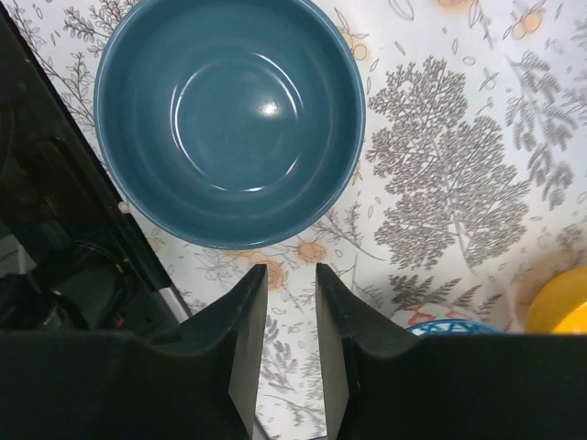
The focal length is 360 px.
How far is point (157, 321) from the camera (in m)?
0.292
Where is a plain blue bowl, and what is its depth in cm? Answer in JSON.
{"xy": [229, 101], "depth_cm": 19.1}
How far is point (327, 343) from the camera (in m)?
0.093
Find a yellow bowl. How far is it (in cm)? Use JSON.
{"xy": [557, 311], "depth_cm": 22.6}
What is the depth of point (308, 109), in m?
0.188
